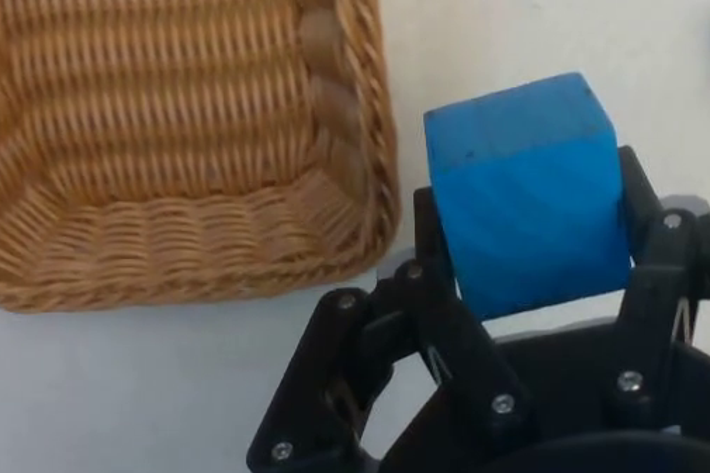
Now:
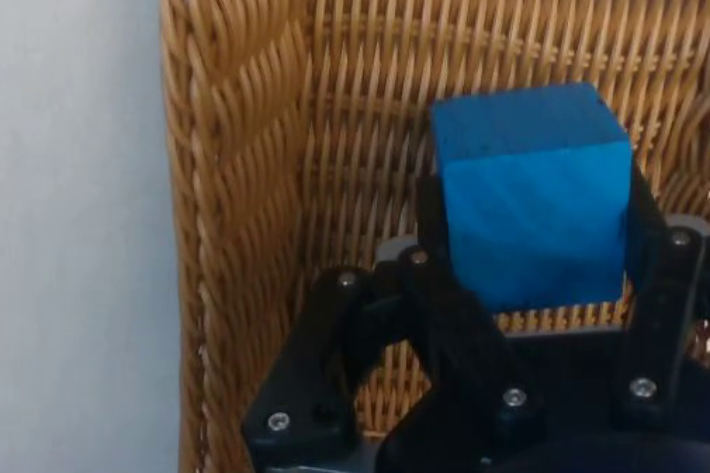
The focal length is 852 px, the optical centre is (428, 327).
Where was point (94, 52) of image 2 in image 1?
out of view
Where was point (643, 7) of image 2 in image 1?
out of view
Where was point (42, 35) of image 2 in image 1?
out of view
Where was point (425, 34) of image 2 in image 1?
out of view
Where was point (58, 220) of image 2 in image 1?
out of view
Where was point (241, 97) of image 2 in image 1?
out of view
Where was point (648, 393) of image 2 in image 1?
moved
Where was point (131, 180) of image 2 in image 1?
out of view
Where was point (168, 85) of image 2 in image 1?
out of view
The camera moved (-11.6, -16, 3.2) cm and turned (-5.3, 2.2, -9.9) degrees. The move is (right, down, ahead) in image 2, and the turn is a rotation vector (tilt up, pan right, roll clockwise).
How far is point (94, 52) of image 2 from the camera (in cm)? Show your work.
Match in image 1: out of view, so can't triangulate
Depth ≈ 28.6 cm
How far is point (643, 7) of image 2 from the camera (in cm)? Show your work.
Match in image 1: out of view, so can't triangulate
Depth ≈ 26.4 cm
